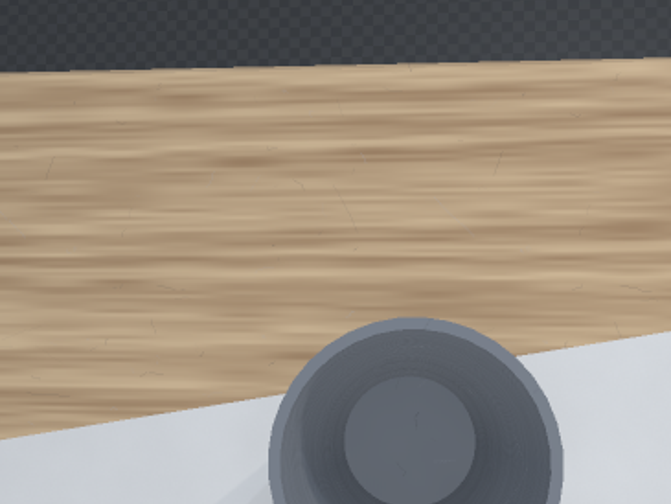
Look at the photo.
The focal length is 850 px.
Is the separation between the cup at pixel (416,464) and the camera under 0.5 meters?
yep

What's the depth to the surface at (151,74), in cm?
31.6 centimeters

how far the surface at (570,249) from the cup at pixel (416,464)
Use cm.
9.1 centimeters

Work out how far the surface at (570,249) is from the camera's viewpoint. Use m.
0.295 meters

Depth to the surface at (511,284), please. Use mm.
295 millimeters

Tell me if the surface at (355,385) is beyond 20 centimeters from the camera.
yep

